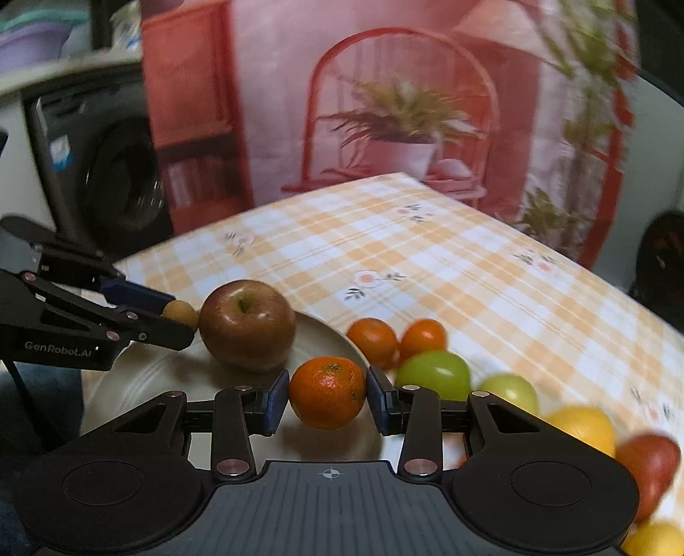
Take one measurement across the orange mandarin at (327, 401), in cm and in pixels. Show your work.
Physical size ≈ 3.3 cm
Edges: (327, 356), (327, 430)
Size in the image = 430 - 356 = 74 px
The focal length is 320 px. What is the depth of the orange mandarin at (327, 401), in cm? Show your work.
Distance from the camera = focal length * physical size / size in the image = 320 * 3.3 / 74 = 14.3 cm
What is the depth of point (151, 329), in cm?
15.8
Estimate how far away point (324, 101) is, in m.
0.54
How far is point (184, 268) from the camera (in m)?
0.34
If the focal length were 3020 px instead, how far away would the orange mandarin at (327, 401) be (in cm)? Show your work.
Distance from the camera = focal length * physical size / size in the image = 3020 * 3.3 / 74 = 134.7 cm
